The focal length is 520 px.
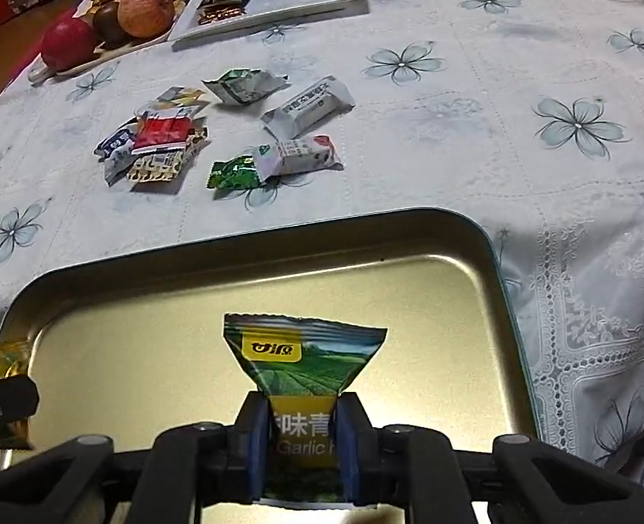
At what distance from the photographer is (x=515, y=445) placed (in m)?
0.087

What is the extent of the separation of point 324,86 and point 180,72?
0.729 feet

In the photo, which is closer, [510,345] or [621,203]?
[510,345]

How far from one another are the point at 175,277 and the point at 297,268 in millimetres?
80

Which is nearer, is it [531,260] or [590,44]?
[531,260]

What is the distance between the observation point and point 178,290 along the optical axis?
1.087ft

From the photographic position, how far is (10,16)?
7.911 ft

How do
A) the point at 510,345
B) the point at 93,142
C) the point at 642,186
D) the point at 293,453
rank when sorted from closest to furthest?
the point at 293,453, the point at 510,345, the point at 642,186, the point at 93,142

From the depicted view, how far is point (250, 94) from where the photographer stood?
1.529ft

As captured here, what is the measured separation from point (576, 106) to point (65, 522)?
438 mm

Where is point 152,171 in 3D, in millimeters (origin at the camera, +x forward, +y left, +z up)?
(419, 140, 75)

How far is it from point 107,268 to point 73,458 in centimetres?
26.3

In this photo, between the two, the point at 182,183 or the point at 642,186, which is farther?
the point at 182,183

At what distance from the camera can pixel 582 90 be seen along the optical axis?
0.398m

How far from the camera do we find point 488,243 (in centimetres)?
26.5

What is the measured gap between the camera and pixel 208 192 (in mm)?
403

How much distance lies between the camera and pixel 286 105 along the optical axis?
424 mm

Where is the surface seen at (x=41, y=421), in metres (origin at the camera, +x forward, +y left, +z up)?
(0.288, 0.176, -0.100)

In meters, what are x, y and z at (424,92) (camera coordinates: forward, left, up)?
(0.433, -0.089, 0.146)

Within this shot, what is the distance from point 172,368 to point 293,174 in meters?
0.174

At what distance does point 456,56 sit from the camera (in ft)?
1.521

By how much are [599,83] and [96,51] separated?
66.3 centimetres

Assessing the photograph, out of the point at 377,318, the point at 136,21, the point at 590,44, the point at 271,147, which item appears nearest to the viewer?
the point at 377,318
